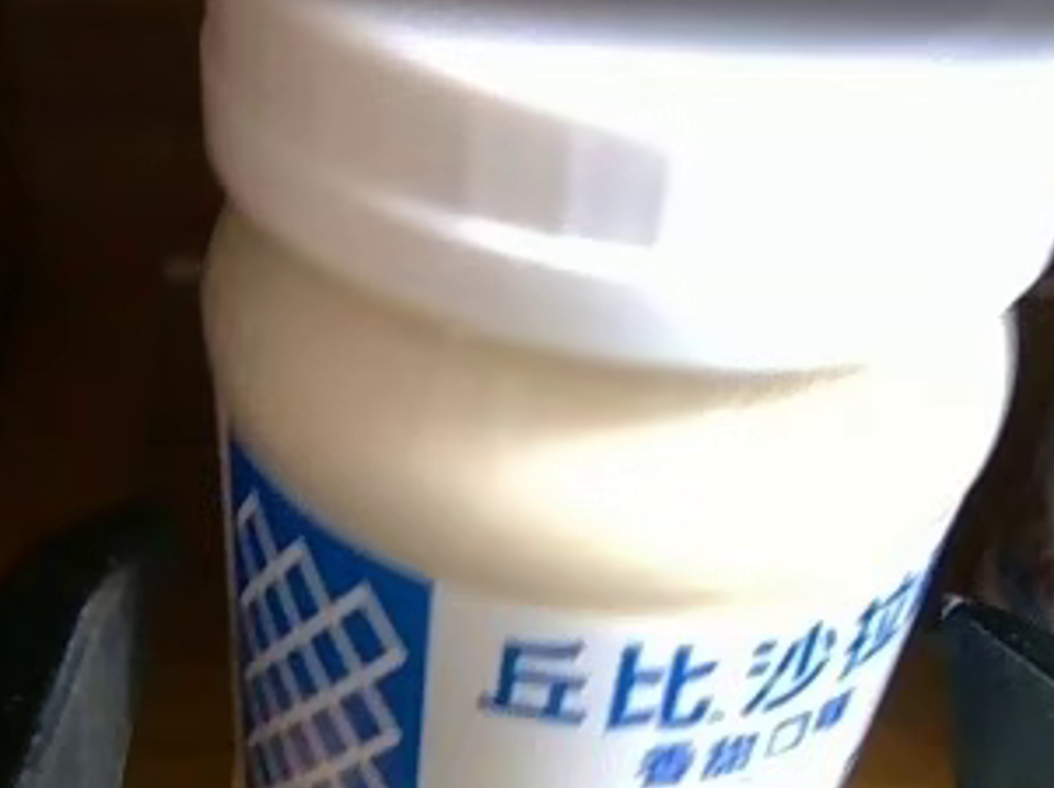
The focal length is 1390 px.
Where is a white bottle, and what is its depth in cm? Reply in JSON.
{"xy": [646, 127], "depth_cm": 6.5}
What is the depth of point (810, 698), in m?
0.096
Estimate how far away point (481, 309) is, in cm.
7.3
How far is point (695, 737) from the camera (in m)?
0.094
